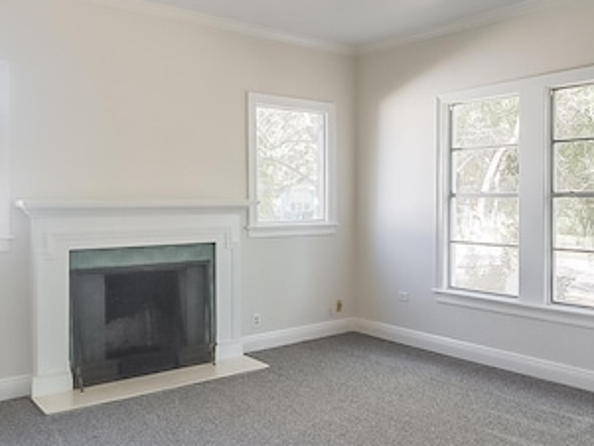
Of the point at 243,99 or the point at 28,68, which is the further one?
the point at 243,99

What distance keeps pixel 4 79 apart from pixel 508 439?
4076 mm

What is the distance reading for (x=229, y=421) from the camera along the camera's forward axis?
386 centimetres

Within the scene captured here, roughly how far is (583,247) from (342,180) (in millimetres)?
2622

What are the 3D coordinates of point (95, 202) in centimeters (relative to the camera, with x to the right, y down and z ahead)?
(-141, -15, 462)

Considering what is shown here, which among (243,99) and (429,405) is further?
(243,99)

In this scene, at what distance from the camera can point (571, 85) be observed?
414 centimetres

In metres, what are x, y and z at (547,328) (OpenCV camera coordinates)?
(1.94, 0.82, 4.32)

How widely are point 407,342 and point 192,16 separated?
11.3 feet

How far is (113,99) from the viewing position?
4.90 metres

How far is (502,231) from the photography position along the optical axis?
4.78m

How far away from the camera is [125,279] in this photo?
488 centimetres

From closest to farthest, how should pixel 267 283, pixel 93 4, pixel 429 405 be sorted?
1. pixel 429 405
2. pixel 93 4
3. pixel 267 283

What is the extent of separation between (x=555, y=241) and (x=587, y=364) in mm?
941

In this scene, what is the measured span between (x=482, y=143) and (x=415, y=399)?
88.2 inches

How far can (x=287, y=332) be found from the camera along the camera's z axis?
227 inches

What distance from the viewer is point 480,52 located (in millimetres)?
4823

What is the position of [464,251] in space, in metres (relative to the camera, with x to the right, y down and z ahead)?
(1.51, 0.26, 5.12)

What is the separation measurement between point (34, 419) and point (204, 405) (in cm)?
102

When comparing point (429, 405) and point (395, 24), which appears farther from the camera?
point (395, 24)

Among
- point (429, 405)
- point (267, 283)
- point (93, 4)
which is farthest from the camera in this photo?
point (267, 283)

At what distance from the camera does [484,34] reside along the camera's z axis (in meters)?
4.79

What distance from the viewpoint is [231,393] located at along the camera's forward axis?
442cm
